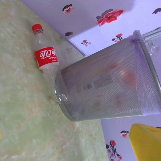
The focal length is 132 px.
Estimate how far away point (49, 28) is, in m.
0.537
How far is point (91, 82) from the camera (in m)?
0.377
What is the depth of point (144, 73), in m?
0.302
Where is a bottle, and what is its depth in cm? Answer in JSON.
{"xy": [45, 53], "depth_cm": 36.7}
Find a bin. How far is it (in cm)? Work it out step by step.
Location: (110, 87)
Edge pixels: (59, 105), (155, 71)
Span in the image = √((155 - 59)² + (105 - 71)²) = 102 px
True span ≈ 28.1 cm
Depth = focal length · true span / span in the image = 132 · 28.1 / 102 = 36.4 cm
